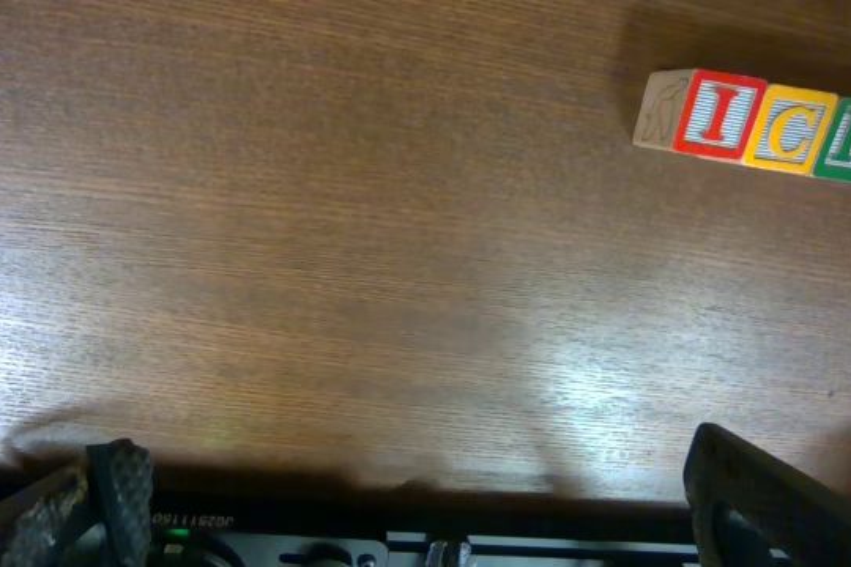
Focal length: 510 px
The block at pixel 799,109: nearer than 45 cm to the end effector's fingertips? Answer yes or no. yes
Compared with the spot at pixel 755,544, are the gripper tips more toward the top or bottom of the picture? top
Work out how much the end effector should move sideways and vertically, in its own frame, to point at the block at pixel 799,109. right 15.0 cm; up 4.8 cm
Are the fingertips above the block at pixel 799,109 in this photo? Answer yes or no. no
